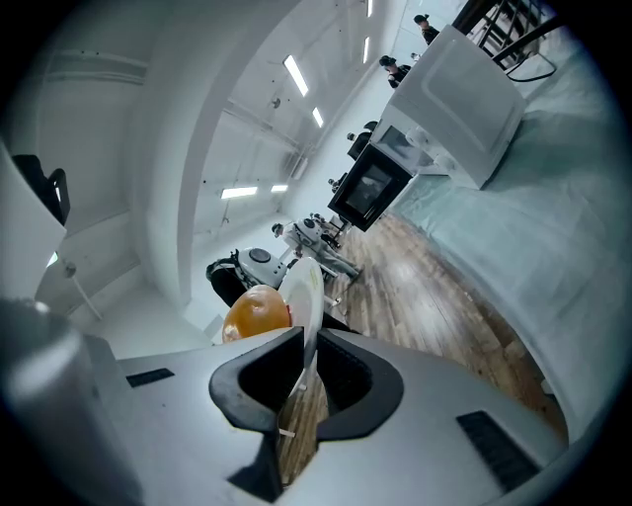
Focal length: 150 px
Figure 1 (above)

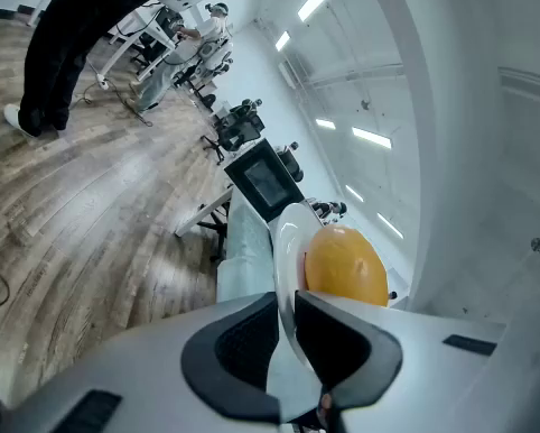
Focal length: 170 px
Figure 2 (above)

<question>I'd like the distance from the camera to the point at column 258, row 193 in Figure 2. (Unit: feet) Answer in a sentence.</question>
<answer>Relative to the camera, the point at column 258, row 193 in Figure 2 sits at a depth of 3 ft.</answer>
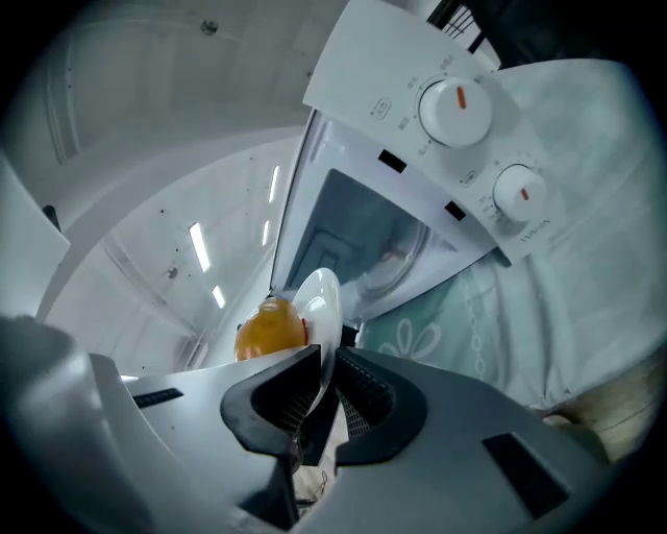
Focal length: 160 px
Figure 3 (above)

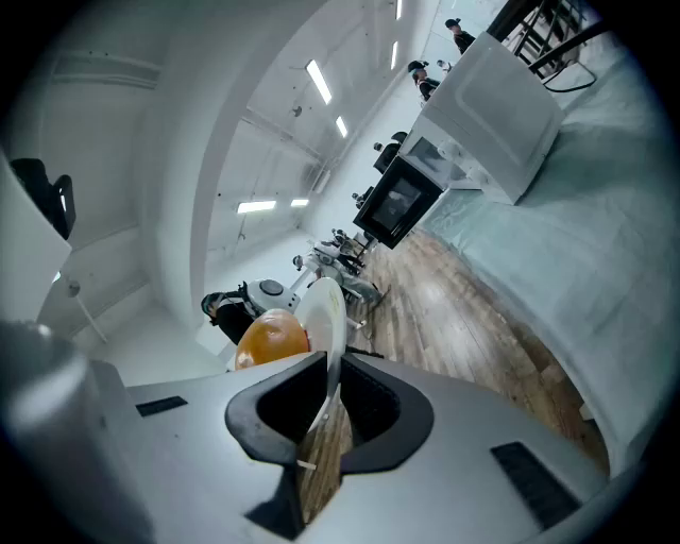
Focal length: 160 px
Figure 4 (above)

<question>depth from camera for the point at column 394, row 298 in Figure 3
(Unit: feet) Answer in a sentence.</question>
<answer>The point at column 394, row 298 in Figure 3 is at a depth of 1 ft.</answer>
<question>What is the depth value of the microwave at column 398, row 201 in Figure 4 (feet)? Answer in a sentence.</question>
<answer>From the lens, the microwave at column 398, row 201 in Figure 4 is about 2 ft away.</answer>
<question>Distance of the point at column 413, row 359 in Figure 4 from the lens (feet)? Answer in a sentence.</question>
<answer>The z-distance from the camera to the point at column 413, row 359 in Figure 4 is 4 ft.</answer>
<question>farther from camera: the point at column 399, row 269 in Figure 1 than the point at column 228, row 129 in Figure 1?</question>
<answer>no</answer>
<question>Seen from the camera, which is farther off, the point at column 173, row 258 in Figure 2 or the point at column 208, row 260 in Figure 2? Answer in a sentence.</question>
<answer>Of the point at column 173, row 258 in Figure 2 and the point at column 208, row 260 in Figure 2, the camera is farther from the point at column 208, row 260 in Figure 2.</answer>
